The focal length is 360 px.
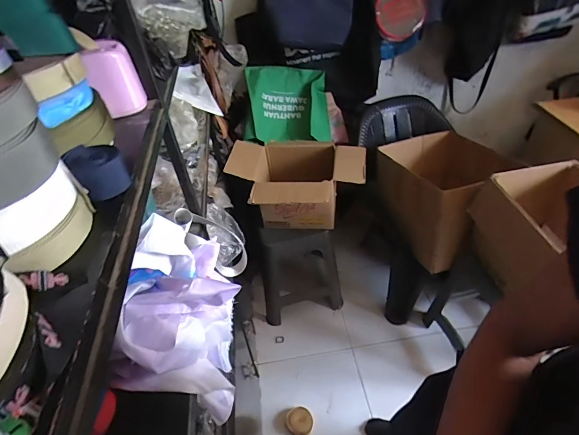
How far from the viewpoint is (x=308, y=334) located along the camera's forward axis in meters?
1.515

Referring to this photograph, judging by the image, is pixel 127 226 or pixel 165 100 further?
pixel 165 100

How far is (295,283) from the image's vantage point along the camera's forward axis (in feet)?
4.953

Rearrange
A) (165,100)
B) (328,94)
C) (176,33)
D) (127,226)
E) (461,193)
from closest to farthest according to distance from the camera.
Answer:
(127,226)
(165,100)
(176,33)
(461,193)
(328,94)

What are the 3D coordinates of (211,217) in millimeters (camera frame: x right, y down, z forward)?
(-204, 0, 938)

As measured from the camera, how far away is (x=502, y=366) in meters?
0.368

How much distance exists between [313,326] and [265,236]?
0.491m

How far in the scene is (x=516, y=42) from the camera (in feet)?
5.554

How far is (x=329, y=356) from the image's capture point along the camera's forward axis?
1448mm

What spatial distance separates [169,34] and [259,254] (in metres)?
0.855

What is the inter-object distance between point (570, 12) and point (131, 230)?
2.108 m

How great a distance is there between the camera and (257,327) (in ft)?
5.046

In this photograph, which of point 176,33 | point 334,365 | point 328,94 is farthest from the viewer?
point 328,94

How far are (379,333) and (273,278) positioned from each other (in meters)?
0.500

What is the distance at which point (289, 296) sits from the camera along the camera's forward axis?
155.3 centimetres

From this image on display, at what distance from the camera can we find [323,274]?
4.947ft

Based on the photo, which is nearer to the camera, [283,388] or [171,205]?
[171,205]

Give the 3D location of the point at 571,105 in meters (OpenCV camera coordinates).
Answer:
(1.028, -0.406, 1.313)

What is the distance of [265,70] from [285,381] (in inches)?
48.88

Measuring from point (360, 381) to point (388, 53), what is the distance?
136.2cm

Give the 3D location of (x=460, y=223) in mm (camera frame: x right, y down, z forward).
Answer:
(548, 21, 1153)

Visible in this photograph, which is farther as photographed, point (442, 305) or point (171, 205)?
point (442, 305)

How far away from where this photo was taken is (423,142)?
4.795 ft
